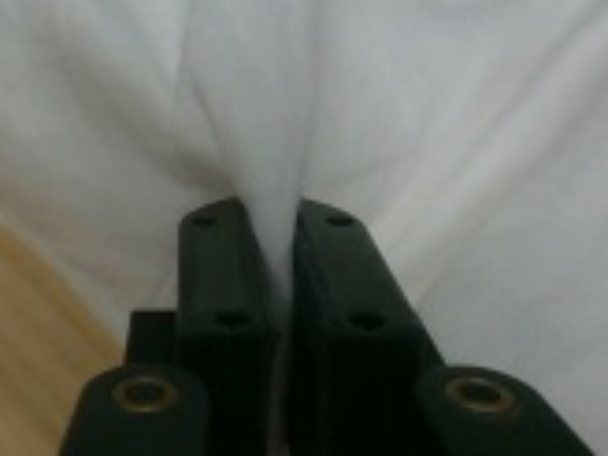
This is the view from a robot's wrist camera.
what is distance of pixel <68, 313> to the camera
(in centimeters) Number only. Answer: 15.3
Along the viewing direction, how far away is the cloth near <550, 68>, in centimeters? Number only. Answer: 20.2
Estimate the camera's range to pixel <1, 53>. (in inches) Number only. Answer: 6.0
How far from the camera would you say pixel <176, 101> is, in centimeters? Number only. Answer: 14.4
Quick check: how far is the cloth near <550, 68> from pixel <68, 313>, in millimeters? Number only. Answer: 127
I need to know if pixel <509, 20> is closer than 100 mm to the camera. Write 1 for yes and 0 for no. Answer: 0
